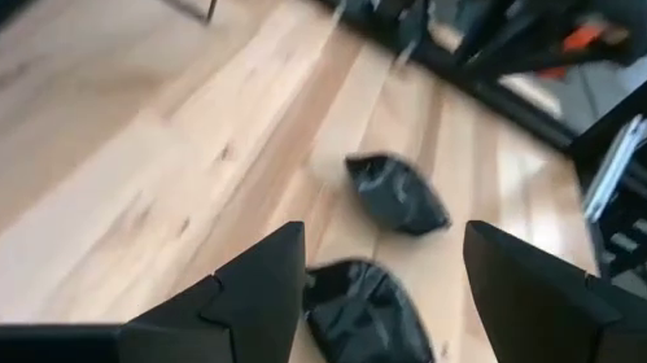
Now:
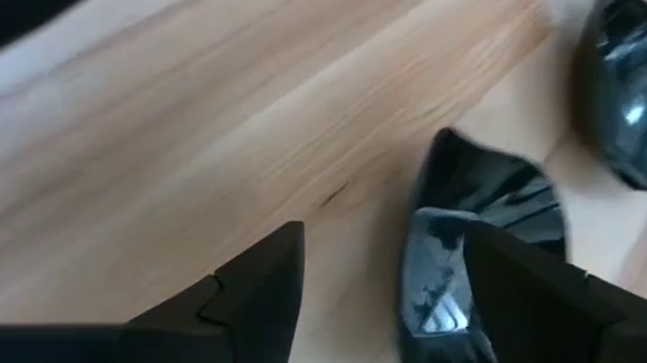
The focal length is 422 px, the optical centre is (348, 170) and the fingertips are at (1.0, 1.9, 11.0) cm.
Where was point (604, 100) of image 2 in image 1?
[383, 206]
